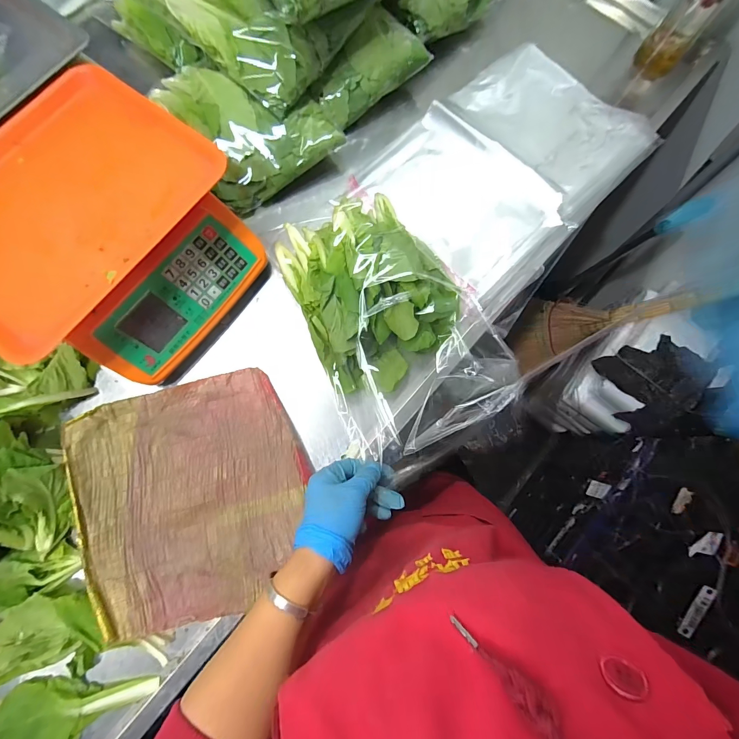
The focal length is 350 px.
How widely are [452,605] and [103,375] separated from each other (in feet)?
1.60

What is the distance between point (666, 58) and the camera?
21.87 inches

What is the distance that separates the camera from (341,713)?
0.18 meters

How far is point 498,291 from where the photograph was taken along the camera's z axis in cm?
47.0

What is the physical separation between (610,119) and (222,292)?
2.037 ft

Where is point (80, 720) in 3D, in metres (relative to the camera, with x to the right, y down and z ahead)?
(-0.310, 0.377, 0.374)

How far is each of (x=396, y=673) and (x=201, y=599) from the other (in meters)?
0.31

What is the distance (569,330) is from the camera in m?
1.01

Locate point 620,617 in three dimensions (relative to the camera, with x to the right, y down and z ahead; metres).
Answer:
(0.141, 0.139, 0.196)

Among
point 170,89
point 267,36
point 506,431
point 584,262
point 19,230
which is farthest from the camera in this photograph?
point 506,431

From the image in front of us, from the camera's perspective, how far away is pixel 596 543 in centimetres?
72.1

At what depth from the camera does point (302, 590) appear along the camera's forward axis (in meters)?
0.29

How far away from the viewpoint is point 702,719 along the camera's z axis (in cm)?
15.3

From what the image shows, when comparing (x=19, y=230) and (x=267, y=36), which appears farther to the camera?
(x=267, y=36)

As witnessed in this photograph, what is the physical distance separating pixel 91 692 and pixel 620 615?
0.52 meters

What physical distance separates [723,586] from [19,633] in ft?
2.93

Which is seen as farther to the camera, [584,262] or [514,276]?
[584,262]

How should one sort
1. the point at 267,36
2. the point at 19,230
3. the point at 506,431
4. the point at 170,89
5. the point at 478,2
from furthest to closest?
the point at 506,431
the point at 478,2
the point at 170,89
the point at 267,36
the point at 19,230

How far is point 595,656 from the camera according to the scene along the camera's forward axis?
0.18 metres

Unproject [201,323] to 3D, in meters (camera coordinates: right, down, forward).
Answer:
(-0.212, -0.058, 0.440)

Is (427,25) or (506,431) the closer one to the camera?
(427,25)

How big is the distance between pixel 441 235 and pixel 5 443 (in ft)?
1.91

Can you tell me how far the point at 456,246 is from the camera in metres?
0.50
